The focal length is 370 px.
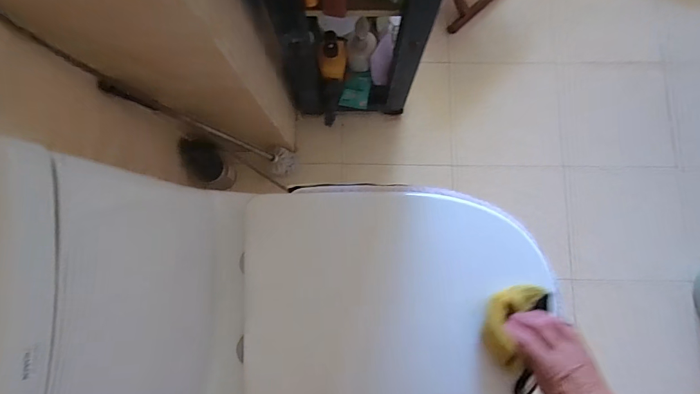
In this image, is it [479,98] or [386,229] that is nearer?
[386,229]

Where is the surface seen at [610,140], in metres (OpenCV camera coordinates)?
(0.678, -0.147, 0.952)

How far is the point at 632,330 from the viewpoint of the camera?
2.966 feet

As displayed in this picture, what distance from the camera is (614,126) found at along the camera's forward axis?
37.39 inches

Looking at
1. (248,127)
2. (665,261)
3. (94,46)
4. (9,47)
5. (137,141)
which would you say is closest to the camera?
(9,47)

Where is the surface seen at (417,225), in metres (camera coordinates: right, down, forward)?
(0.103, 0.042, 0.554)

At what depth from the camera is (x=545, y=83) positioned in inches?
38.89

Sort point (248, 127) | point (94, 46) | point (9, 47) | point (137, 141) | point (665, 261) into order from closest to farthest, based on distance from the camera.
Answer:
point (9, 47) < point (94, 46) < point (137, 141) < point (248, 127) < point (665, 261)

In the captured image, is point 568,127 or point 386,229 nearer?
point 386,229

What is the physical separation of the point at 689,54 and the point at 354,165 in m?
1.18

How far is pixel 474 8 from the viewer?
3.326ft

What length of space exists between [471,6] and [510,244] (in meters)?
0.78

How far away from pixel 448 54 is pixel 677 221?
2.366ft

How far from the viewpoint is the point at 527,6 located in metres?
1.02

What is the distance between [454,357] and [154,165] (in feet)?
2.18

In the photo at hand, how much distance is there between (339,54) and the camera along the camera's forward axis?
87.4 centimetres

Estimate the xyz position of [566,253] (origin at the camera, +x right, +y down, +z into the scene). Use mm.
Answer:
(557, 146, 941)

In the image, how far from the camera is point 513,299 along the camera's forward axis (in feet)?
1.60

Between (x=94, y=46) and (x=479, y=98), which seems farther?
(x=479, y=98)

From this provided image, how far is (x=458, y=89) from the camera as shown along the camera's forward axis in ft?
3.33

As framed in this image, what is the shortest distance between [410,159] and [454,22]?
401 millimetres

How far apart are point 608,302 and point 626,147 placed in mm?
400

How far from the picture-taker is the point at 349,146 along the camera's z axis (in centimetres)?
99.6
